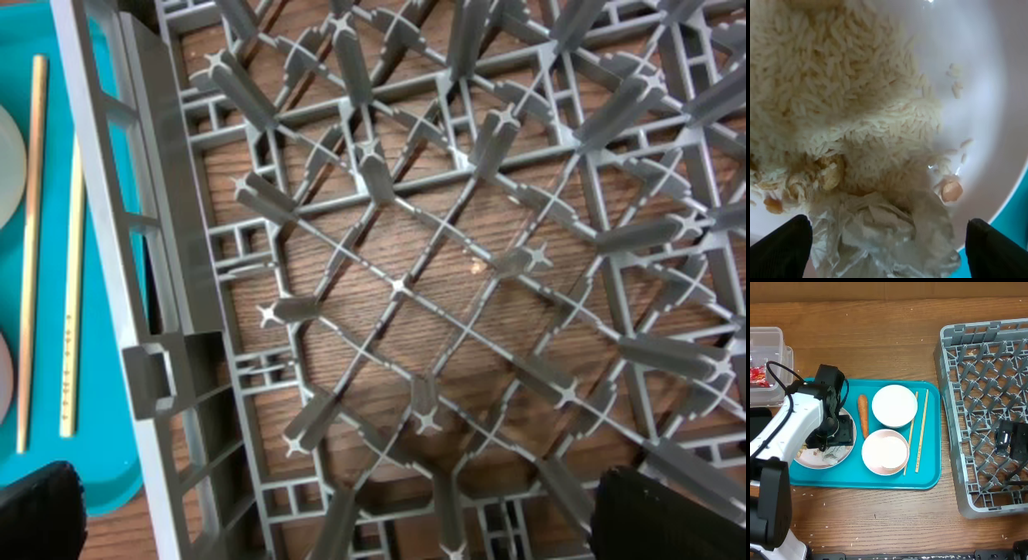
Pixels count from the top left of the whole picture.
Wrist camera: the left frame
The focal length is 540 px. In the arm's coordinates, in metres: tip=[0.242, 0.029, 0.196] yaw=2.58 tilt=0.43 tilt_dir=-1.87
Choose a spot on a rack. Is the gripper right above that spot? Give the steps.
Rack: pixel (476, 249)
Going straight down, the gripper lands at: (382, 358)
Gap right in the picture: about 0.048 m
Gap up in the picture: about 0.057 m
Picture right, in the arm's axes = (cos(yaw), sin(yaw)) = (cos(2.58), sin(2.58)) = (-0.846, 0.533)
Picture up, in the arm's axes = (-sin(yaw), cos(yaw)) = (-0.533, -0.846)
Move = gap right * picture right + gap up * picture up = 0.048 * (-0.846, 0.533) + 0.057 * (-0.533, -0.846) = (-0.071, -0.023) m
Goal = tip + move = (0.242, 0.029) + (-0.071, -0.023) = (0.171, 0.006) m
Distance to move = sqrt((-0.071)^2 + (-0.023)^2) = 0.075 m
Lined up (within 0.02 m)? 0.075 >= 0.02, so no
